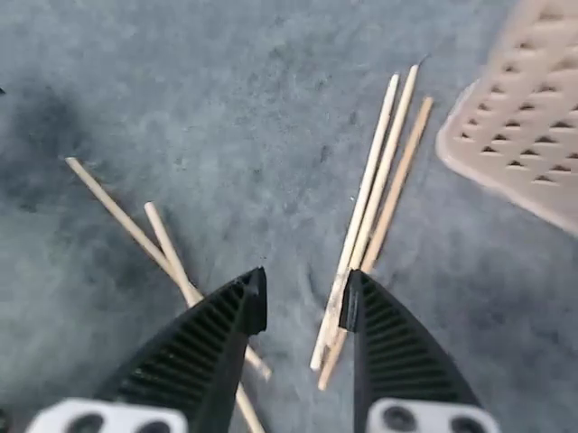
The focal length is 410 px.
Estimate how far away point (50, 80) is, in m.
0.31
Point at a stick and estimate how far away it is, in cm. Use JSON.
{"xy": [331, 310], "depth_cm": 24.1}
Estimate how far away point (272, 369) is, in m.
0.24
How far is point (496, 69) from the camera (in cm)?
17.6
